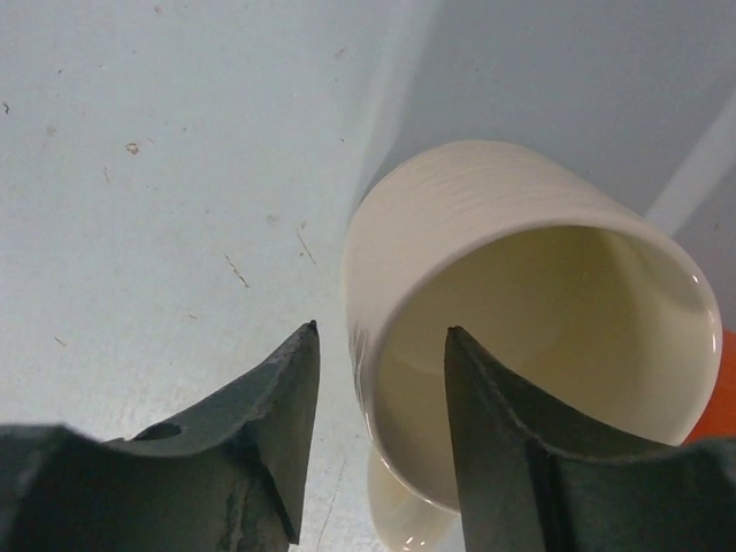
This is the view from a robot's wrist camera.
The camera sees the spot at 606,392 at a depth of 0.157 m.
The camera sees the spot at 242,109 at a depth of 0.174 m.
The camera sees the spot at 527,162 at a depth of 0.164 m.
